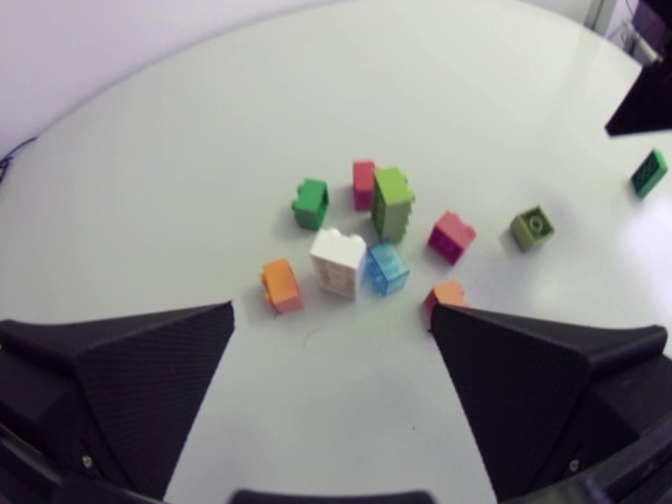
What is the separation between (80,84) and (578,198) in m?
0.82

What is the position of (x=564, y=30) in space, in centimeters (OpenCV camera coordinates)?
(56.4, -51.9, 47.3)

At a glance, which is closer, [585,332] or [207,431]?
[585,332]

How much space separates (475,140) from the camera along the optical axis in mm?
314

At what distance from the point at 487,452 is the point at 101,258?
0.37m

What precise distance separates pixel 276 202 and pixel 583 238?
316 millimetres

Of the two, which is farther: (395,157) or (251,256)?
(395,157)

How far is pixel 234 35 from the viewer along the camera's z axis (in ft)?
1.51

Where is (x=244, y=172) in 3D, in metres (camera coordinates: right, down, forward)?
(-0.095, -0.081, 0.311)

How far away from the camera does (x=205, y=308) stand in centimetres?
9.4

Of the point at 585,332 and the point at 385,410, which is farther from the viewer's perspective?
the point at 385,410

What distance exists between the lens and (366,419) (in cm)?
21.0

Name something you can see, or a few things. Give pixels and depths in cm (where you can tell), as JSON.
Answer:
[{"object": "green brick", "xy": [648, 171]}, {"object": "white brick", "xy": [338, 262], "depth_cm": 19.5}]

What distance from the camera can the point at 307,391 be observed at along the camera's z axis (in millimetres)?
221

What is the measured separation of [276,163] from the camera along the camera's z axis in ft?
1.03

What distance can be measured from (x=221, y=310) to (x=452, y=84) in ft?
1.31

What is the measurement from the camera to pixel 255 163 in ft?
1.04

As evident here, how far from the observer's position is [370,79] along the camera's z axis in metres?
0.37
